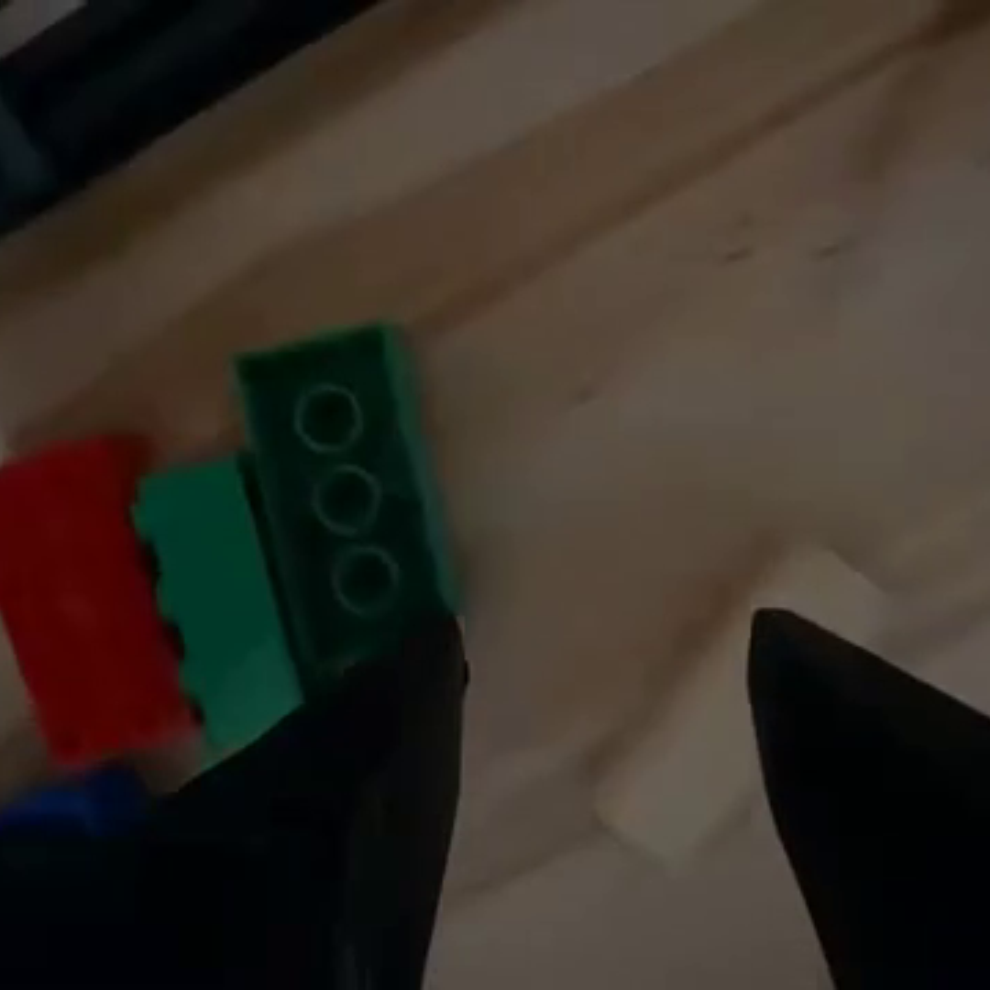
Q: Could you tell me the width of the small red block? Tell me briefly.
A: Edge to edge, the small red block spans 3.1 centimeters.
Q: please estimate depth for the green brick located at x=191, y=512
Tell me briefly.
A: Looking through the camera, the green brick located at x=191, y=512 is about 16.7 centimeters away.
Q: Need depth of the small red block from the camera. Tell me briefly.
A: The small red block sits 17.7 centimeters from the camera.
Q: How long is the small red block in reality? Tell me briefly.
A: End to end, the small red block spans about 6.2 centimeters.
